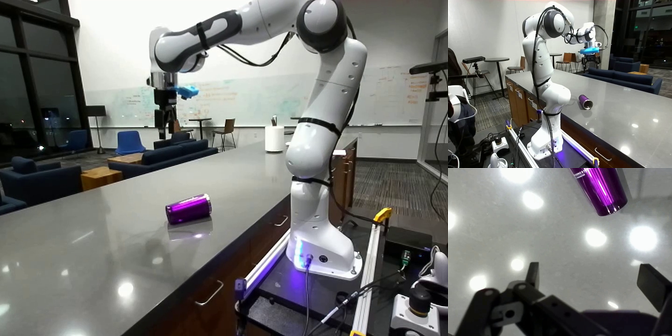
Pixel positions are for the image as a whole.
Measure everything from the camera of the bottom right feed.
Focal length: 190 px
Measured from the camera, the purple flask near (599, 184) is 36 cm away.
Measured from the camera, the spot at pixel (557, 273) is 54 cm away.
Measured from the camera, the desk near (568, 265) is 53 cm away.
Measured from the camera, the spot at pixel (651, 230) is 46 cm away.
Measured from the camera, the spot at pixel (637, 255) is 49 cm away.
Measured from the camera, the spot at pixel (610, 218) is 46 cm away.
